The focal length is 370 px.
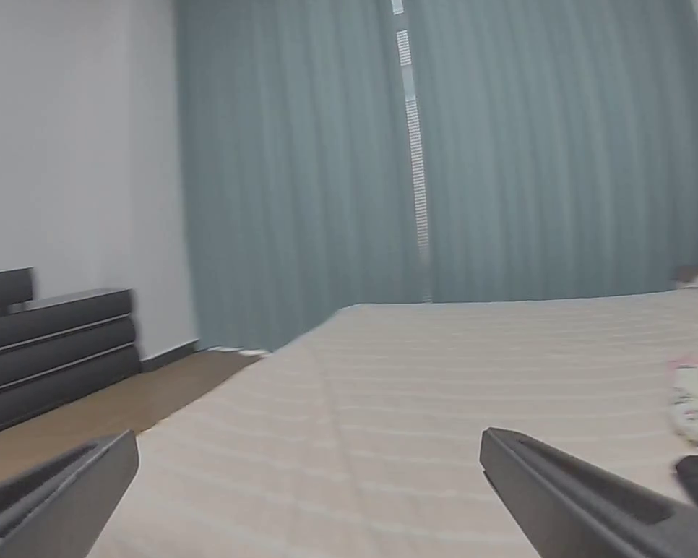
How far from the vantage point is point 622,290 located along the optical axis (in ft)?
5.58

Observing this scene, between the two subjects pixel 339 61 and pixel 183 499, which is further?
pixel 339 61

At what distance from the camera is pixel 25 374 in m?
1.42

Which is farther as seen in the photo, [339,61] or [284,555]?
[339,61]

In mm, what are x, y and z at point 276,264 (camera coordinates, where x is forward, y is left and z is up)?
(2299, 447, 86)

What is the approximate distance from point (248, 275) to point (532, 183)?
1.74 meters

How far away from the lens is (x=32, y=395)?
1.43 m

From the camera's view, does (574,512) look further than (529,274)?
No

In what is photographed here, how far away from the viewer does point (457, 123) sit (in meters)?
1.83

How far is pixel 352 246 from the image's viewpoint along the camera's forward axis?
2.13 meters

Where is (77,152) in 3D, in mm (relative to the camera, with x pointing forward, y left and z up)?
(1973, 1745, 808)

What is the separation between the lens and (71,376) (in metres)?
1.66

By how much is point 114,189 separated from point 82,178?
291 millimetres

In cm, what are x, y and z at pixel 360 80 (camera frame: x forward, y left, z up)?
(194.5, -8.2, 110.4)

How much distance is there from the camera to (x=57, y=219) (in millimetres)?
1874

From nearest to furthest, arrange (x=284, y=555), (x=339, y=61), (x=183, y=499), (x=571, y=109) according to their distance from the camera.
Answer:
(x=284, y=555) < (x=183, y=499) < (x=571, y=109) < (x=339, y=61)

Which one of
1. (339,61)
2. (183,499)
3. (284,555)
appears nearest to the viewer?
(284,555)

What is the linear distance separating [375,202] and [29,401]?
82.35 inches

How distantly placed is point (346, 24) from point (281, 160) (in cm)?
90.4

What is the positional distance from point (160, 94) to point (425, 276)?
209.0cm

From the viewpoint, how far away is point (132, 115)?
1.98 metres

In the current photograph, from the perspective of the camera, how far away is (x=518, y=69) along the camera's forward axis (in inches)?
66.19

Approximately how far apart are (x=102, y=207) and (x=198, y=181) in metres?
0.66
